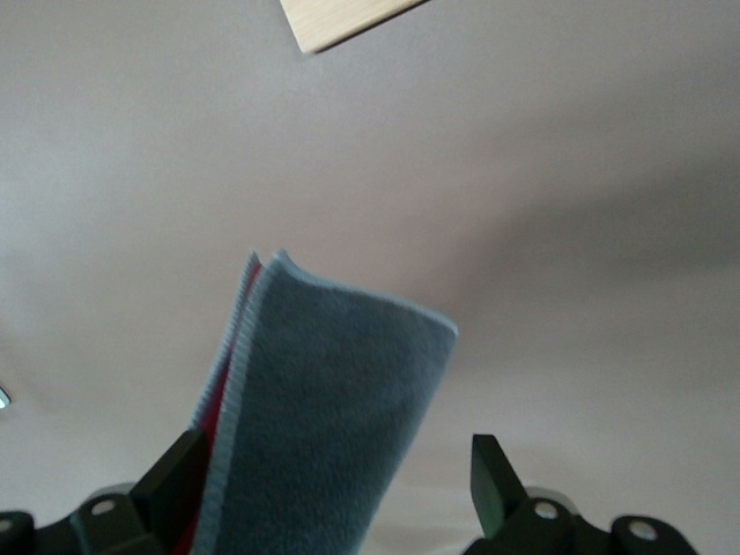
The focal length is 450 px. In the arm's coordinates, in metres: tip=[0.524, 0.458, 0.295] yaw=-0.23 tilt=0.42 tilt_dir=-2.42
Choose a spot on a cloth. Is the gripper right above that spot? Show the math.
Cloth: pixel (327, 372)
Going straight down, the gripper lands at: (365, 385)
Error right in the image ≈ -0.014 m
Error up in the image ≈ 0.009 m
Image right, in the arm's axes = (cos(yaw), sin(yaw)) = (cos(-0.23), sin(-0.23)) = (0.974, -0.228)
Image up, in the arm's axes = (-sin(yaw), cos(yaw)) = (0.228, 0.974)
Move = error right · image right + error up · image up = -0.014 · (0.974, -0.228) + 0.009 · (0.228, 0.974) = (-0.012, 0.012) m
Goal = tip + move = (0.524, 0.458) + (-0.012, 0.012) = (0.512, 0.470) m
Distance to move = √((-0.012)² + 0.012²) = 0.017 m
Lined up (within 0.02 m)? 0.017 < 0.02, so yes
